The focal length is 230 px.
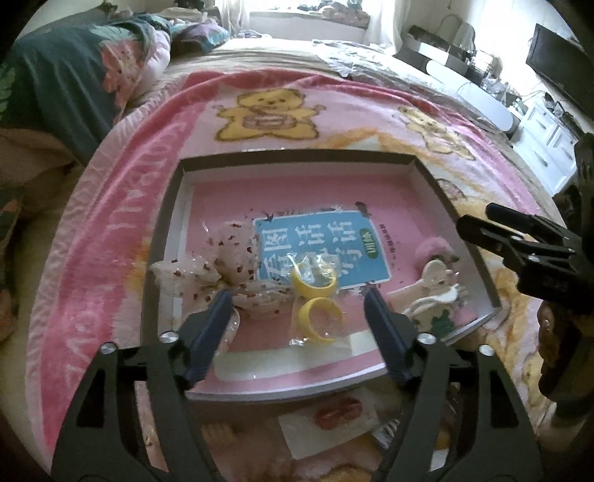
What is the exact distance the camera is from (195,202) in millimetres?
232

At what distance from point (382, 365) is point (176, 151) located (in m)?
0.355

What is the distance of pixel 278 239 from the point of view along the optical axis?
212 mm

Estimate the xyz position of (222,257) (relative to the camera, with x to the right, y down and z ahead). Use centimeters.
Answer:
(-5.6, 1.6, 16.7)

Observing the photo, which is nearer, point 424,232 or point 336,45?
point 424,232

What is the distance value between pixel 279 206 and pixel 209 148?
0.486ft

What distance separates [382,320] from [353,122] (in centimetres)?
38.4

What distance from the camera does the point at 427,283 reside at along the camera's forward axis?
6.39 inches

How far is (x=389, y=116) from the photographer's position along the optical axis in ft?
1.372

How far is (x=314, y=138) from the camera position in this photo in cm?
32.3

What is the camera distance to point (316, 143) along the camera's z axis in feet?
1.037

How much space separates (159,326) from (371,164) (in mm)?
284

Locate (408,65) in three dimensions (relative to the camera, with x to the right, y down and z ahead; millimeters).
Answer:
(751, -1148, 1076)

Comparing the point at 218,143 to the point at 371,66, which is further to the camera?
the point at 371,66

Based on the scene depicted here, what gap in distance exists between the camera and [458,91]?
1254 mm

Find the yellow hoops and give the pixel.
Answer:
(315, 293)

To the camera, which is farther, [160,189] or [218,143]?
[218,143]

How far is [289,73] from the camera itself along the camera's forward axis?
45.7 cm
